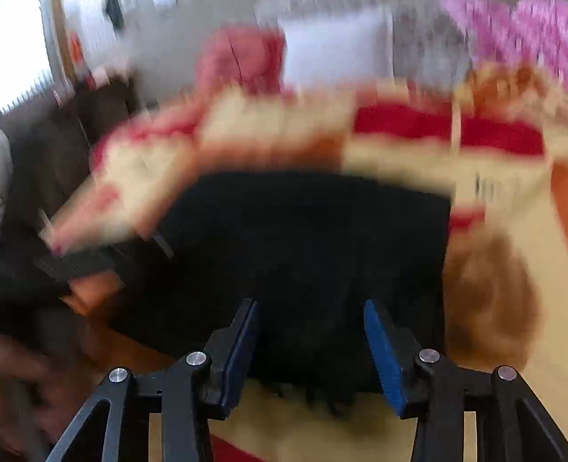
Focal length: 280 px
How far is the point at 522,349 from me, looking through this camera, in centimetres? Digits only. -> 10.3
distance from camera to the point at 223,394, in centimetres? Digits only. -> 6.7
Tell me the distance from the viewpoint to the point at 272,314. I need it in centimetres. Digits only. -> 13.2
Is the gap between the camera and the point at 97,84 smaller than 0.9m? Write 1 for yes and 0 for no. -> 0
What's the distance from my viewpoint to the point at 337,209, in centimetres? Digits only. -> 15.1
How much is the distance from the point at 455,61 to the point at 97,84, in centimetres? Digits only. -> 198.0
